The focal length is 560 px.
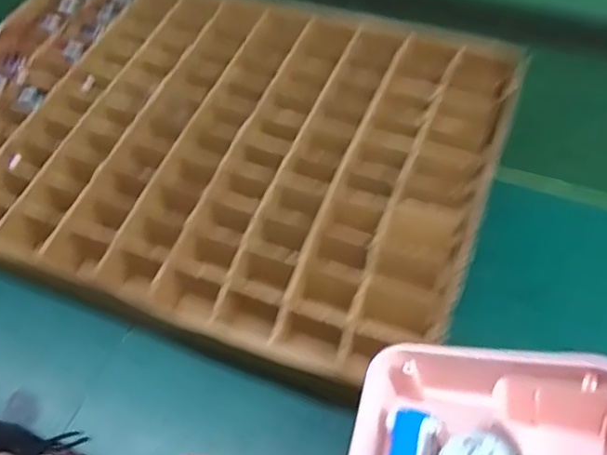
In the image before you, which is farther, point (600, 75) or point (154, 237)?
point (600, 75)

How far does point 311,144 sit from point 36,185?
0.640 feet

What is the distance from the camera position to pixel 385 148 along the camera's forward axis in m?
0.39

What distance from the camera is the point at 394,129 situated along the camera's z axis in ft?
1.31

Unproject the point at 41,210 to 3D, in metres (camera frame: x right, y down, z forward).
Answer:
(-0.183, -0.011, 0.380)

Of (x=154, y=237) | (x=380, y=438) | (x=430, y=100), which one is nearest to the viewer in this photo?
(x=380, y=438)

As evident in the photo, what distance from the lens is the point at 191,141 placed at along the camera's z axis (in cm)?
40.8

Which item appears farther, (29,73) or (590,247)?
(29,73)

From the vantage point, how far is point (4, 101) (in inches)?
16.60

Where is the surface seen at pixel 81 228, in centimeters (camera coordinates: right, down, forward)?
(-15.0, 0.1, 36.9)

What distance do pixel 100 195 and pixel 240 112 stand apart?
0.13 metres

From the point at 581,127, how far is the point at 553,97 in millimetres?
36

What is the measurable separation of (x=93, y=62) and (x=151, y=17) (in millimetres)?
78

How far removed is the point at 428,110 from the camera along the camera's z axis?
411mm

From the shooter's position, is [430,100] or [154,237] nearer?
[154,237]

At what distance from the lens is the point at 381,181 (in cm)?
38.2

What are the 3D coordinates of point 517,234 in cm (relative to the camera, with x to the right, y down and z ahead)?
(15.3, 0.6, 41.2)

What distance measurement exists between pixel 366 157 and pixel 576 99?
24.5cm

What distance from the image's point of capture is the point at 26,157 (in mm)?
404

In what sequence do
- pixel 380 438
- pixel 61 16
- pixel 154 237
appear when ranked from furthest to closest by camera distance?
pixel 61 16, pixel 154 237, pixel 380 438

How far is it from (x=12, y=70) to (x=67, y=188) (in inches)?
4.91

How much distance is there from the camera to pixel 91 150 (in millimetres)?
414

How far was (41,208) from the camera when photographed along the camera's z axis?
38.0 cm
